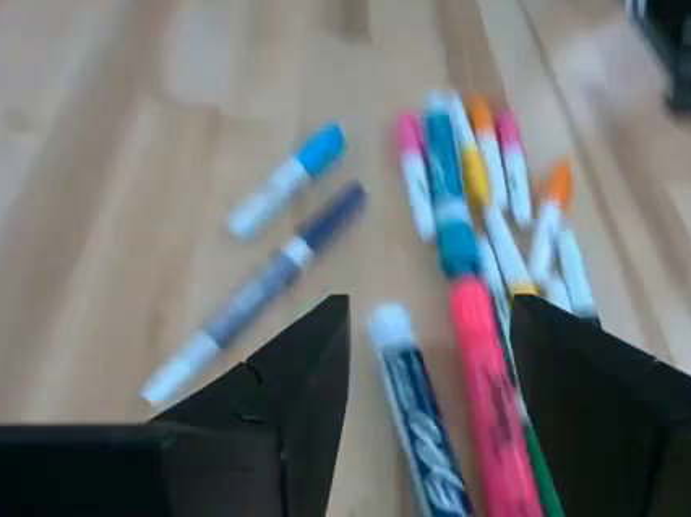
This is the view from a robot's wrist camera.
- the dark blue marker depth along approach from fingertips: 0.059 m.
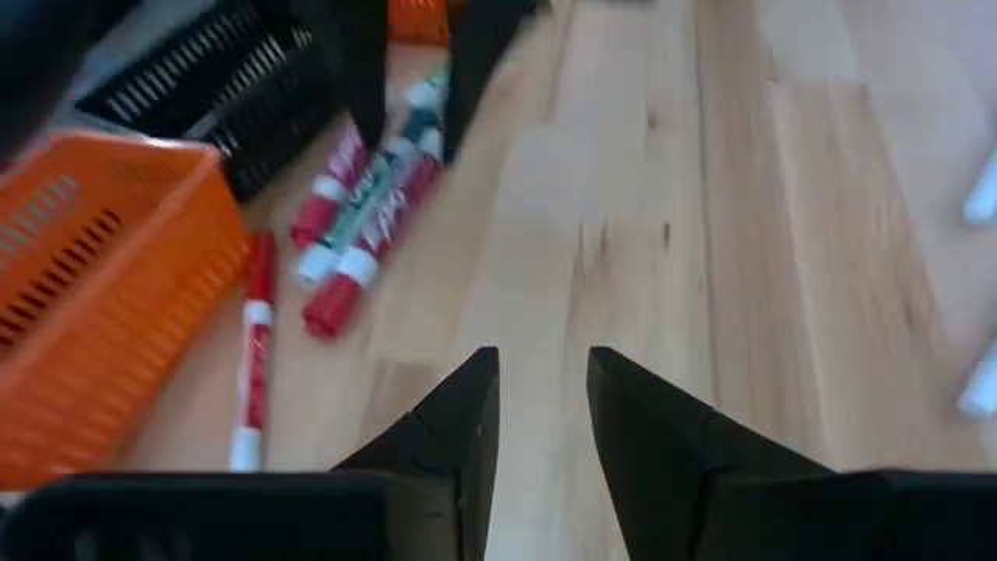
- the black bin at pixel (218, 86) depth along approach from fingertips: 0.265 m.
